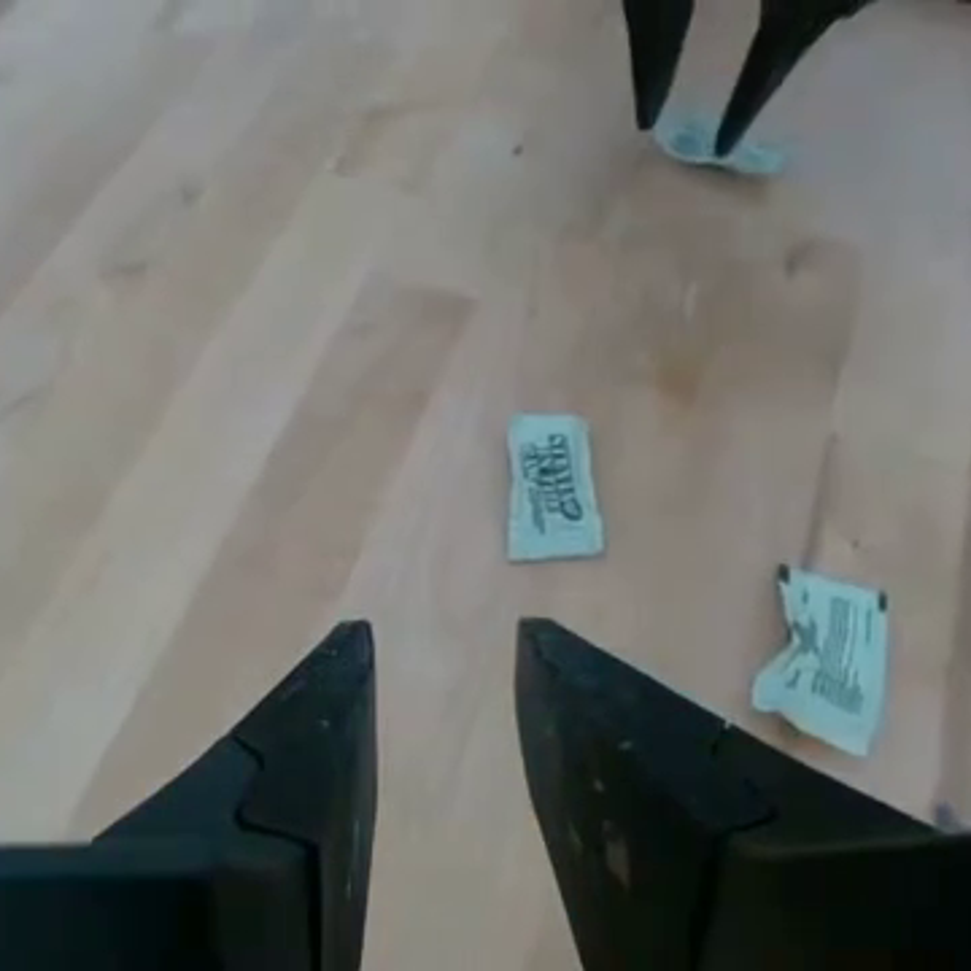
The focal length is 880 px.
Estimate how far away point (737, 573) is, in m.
0.289
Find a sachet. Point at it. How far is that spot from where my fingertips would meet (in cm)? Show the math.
Where the fingertips would meet: at (438, 647), depth ≈ 11.0 cm
Sachet: at (556, 489), depth ≈ 30.6 cm
Forward = object depth - fingertip depth = 30.6 - 11.0 = 19.6 cm
Right of the fingertips ≈ 6.0 cm
Down from the fingertips ≈ -2.1 cm
Total distance = √(forward² + right² + down²) = √(19.6² + 6.0² + (-2.1)²) = 20.6 cm
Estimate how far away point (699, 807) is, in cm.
6.2
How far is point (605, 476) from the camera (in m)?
0.312
